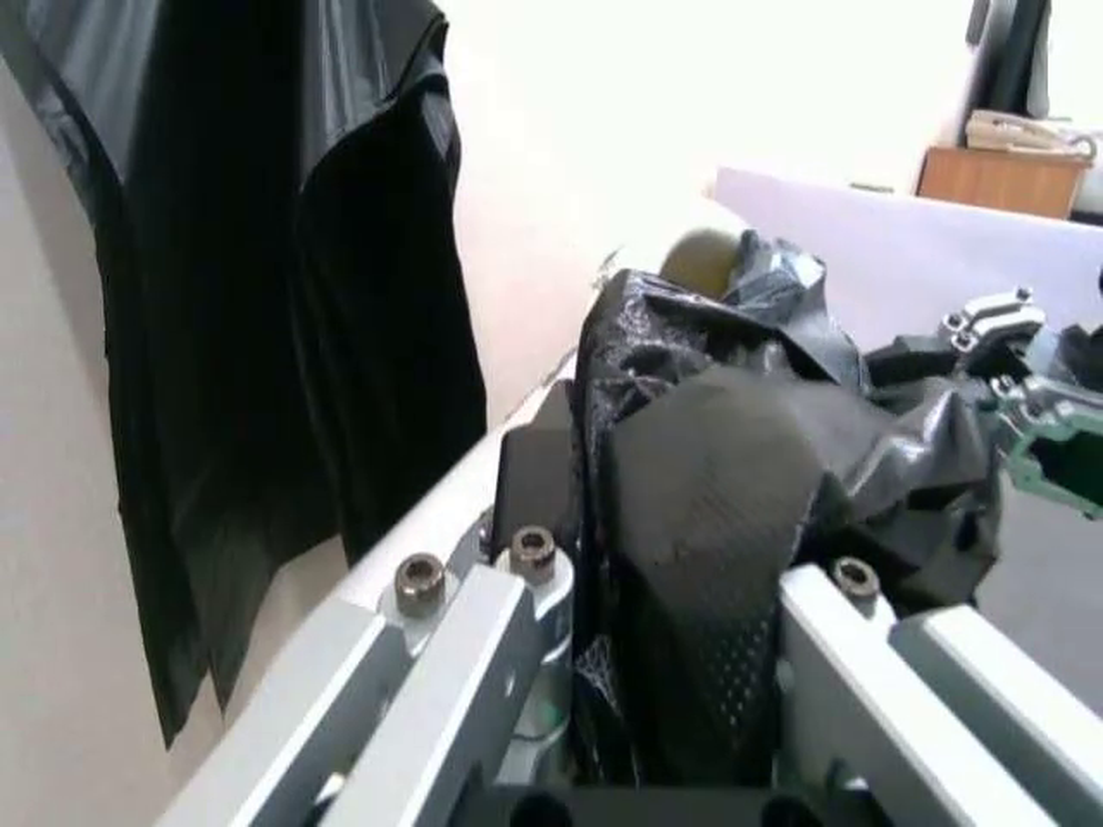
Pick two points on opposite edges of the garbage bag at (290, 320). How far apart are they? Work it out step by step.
Real span ≈ 17.9 cm
Edges: (109, 364), (461, 280)
Apparent span = √((461 − 109)² + (364 − 280)²) = 362 px
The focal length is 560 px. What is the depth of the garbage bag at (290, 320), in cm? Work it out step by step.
Depth = focal length × real span / apparent span = 560 × 17.9 / 362 = 27.7 cm
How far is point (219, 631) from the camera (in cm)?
31.0
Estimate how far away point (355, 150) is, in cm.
28.3
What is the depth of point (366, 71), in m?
0.274
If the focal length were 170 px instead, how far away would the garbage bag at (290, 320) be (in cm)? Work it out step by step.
Depth = focal length × real span / apparent span = 170 × 17.9 / 362 = 8.4 cm
